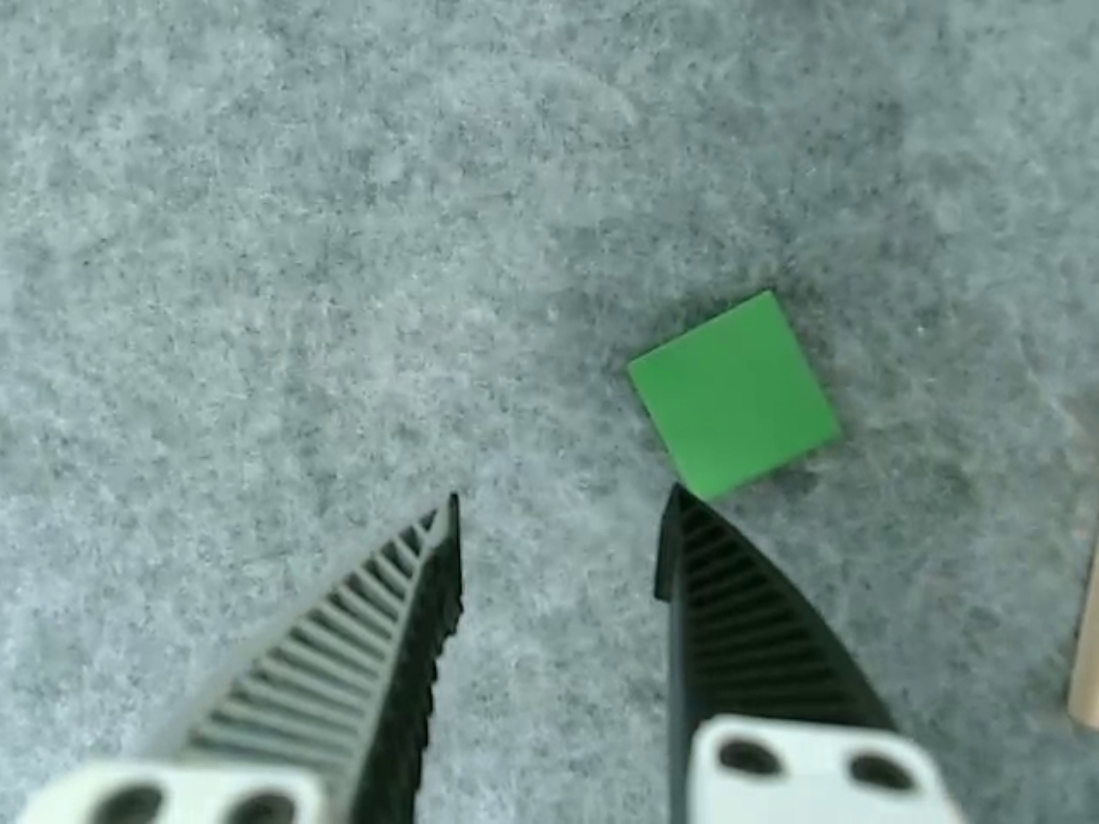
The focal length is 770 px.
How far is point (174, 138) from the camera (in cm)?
18.1
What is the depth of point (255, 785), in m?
0.071
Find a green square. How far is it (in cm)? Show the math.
Position in the image: (734, 402)
Edges: (661, 435), (805, 362)
Span in the image = sqrt((805 - 661)**2 + (435 - 362)**2) = 161 px
Physical span ~ 3.5 cm
Depth = focal length * physical span / span in the image = 770 * 3.5 / 161 = 16.7 cm
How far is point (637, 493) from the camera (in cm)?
18.2
